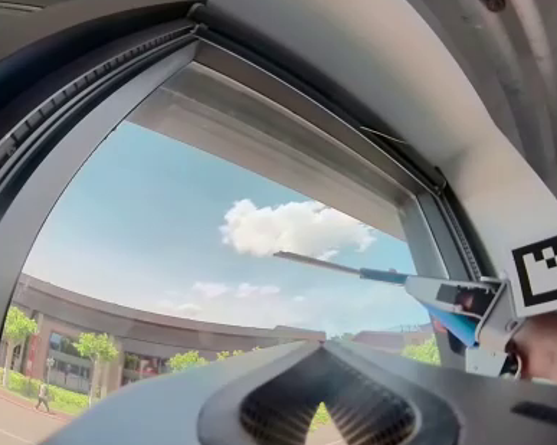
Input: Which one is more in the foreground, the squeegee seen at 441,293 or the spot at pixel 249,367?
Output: the spot at pixel 249,367
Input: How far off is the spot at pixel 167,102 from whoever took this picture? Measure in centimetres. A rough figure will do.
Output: 41 centimetres
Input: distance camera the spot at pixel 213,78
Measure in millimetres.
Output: 424 millimetres
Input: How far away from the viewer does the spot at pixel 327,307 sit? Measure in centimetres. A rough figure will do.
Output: 42 centimetres
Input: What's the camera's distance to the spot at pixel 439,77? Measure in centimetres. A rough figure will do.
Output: 42 centimetres
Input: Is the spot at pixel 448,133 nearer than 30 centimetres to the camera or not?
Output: no
